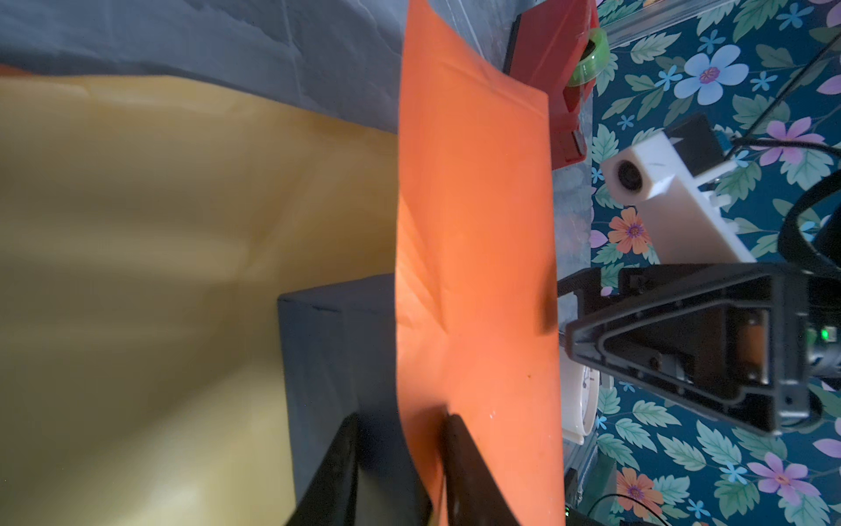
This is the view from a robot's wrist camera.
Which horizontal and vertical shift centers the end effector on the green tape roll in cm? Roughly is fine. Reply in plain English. Correction is 17 cm right and 12 cm up.
